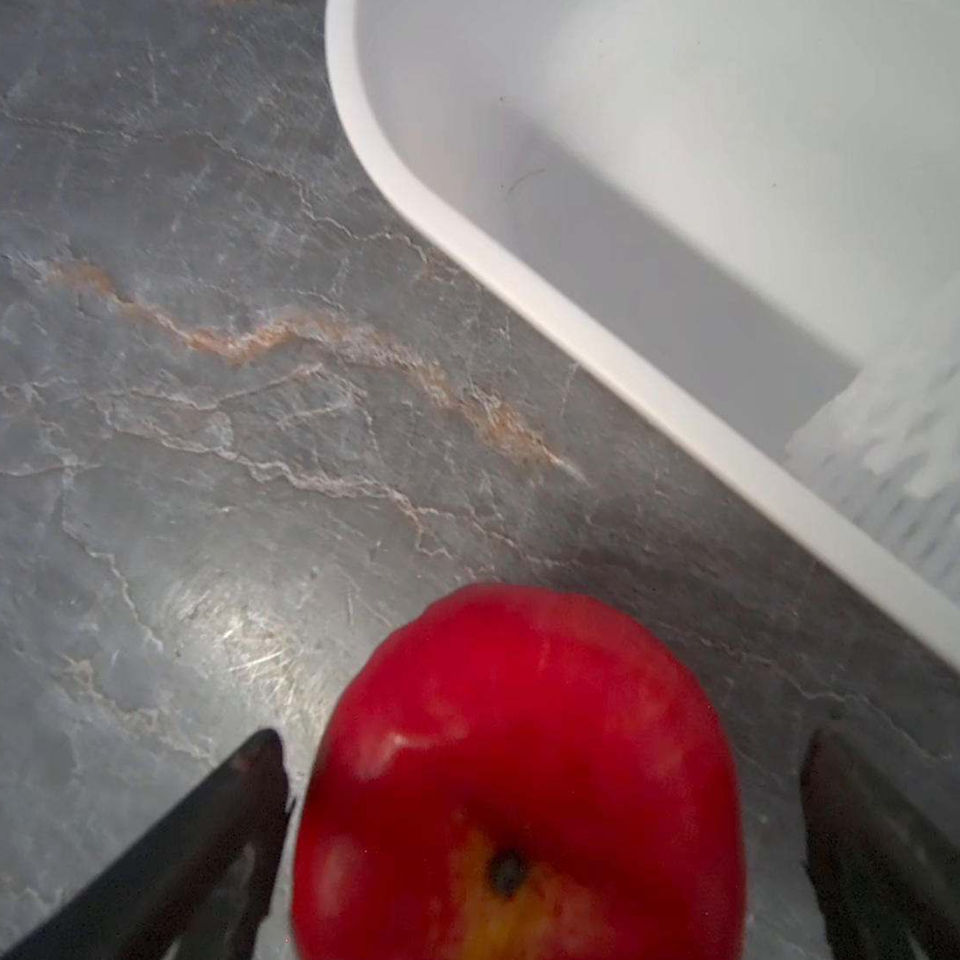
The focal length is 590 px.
<question>Looking at this frame, how far are the fingertips from the bare red apple? Reply in plain English.</question>
<answer>The bare red apple sits 0.017 meters from the gripper's fingertips.</answer>
